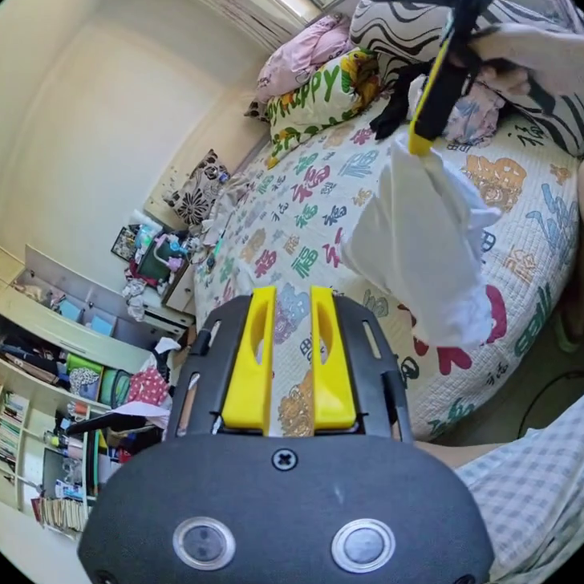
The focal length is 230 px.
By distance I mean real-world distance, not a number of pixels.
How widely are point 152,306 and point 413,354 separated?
246.2 cm

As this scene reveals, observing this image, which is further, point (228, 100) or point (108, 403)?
point (228, 100)

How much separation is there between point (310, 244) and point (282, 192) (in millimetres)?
530

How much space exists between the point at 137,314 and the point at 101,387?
3.245ft

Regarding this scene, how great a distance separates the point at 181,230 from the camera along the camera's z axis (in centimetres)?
215.3

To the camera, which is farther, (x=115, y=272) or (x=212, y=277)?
(x=115, y=272)

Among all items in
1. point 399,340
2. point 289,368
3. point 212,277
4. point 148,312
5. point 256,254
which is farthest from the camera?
point 148,312

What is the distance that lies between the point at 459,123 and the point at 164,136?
98.83 inches

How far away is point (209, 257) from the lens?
5.251 feet

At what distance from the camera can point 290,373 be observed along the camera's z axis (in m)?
0.627

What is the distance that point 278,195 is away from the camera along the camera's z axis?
1.176 m

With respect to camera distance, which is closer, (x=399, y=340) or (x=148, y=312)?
(x=399, y=340)

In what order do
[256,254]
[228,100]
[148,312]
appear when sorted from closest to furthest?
[256,254]
[228,100]
[148,312]

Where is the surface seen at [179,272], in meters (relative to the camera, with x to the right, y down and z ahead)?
(-1.124, -0.189, 2.080)

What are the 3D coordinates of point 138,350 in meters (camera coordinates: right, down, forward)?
(-2.070, 0.812, 2.580)

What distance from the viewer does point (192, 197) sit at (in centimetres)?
189.1

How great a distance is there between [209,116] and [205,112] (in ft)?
0.244

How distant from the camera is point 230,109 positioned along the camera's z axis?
5.855ft

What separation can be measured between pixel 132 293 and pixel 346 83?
8.453 ft

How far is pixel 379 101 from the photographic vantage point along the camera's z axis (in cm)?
87.6

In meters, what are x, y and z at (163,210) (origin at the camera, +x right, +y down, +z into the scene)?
(-1.389, -0.863, 2.097)

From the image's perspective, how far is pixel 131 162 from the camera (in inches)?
69.96

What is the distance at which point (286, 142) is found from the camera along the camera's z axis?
136.1 cm
